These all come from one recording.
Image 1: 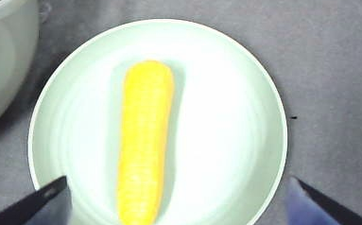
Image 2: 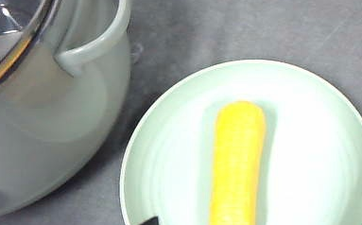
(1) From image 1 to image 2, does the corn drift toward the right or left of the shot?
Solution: right
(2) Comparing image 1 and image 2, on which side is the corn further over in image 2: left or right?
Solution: right
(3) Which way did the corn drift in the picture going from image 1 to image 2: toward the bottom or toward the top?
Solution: toward the bottom
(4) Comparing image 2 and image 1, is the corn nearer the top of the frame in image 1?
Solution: yes
